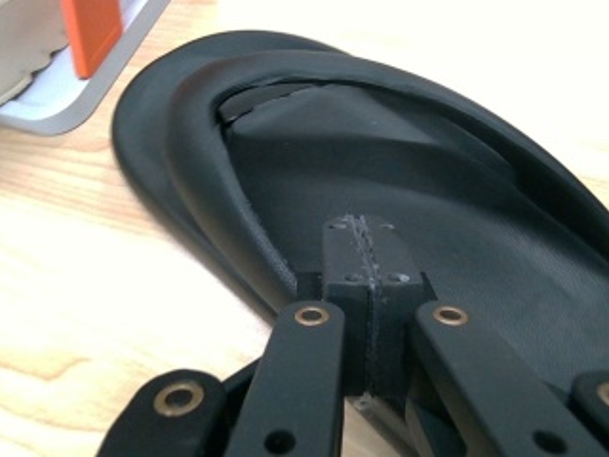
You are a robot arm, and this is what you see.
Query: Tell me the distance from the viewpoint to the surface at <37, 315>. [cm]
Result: 18.3 cm.
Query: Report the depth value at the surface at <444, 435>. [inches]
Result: 2.6 in.
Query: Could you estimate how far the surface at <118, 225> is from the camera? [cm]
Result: 19.5 cm.
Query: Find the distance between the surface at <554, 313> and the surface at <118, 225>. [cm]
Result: 18.1 cm.
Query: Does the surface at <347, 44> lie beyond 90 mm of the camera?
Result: Yes.
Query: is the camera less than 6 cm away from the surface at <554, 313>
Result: No.
